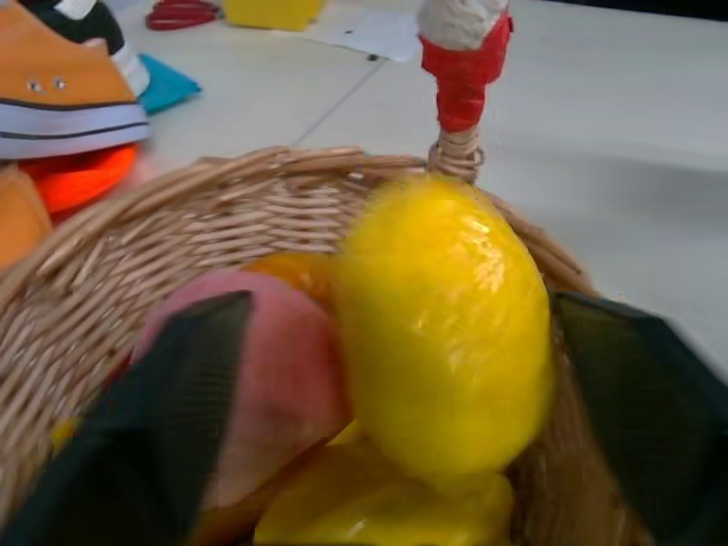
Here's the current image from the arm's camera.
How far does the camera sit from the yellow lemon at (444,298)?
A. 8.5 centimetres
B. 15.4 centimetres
A
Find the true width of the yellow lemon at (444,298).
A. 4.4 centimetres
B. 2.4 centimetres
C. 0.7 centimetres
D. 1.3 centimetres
A
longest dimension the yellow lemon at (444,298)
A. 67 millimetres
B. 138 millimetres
A
